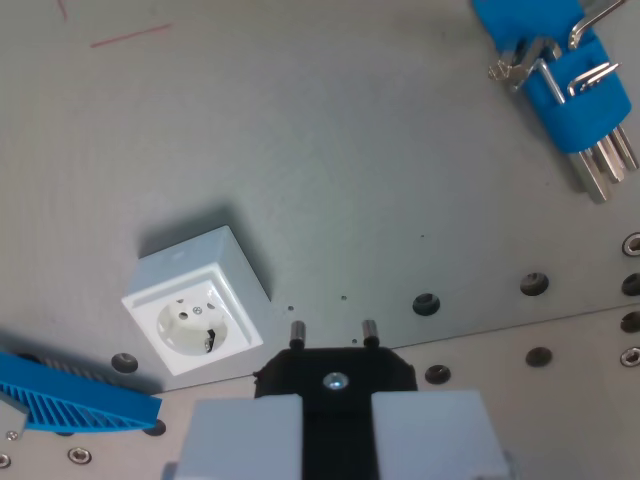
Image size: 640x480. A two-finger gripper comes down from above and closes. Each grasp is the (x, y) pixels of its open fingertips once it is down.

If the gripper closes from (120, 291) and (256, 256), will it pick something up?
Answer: Yes

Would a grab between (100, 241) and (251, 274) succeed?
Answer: No

